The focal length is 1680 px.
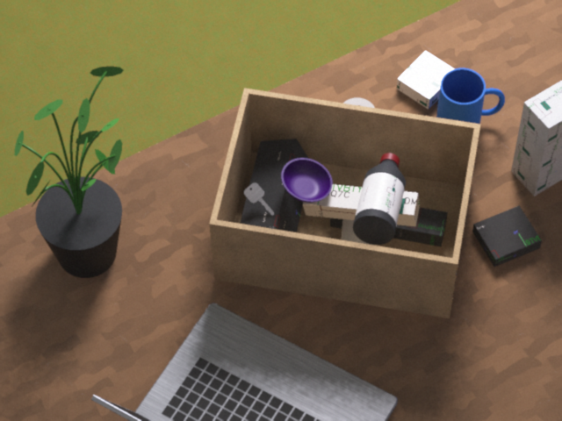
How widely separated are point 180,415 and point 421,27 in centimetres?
85.5

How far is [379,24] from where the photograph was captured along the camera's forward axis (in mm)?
4132

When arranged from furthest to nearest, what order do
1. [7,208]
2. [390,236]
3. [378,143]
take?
[7,208], [378,143], [390,236]

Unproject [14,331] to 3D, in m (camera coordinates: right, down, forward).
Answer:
(-0.420, 0.192, 2.650)

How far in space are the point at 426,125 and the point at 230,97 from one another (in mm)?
1407

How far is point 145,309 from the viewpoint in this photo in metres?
2.669

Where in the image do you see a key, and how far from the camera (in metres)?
(256, 196), 2.660 metres

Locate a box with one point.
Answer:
(423, 79)

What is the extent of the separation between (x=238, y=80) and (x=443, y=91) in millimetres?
1290

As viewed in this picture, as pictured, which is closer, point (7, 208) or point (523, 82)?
point (523, 82)

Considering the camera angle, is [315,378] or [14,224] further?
[14,224]

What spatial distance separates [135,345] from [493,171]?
2.186ft

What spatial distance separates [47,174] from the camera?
12.814ft

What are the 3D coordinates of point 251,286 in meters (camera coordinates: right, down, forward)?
(-0.047, 0.121, 2.690)

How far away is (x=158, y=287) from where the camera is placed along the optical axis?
105.93 inches

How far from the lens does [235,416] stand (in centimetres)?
255.4

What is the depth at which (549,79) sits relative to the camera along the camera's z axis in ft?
9.524

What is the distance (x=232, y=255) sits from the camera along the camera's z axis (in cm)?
262.1

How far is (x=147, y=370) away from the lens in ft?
8.568
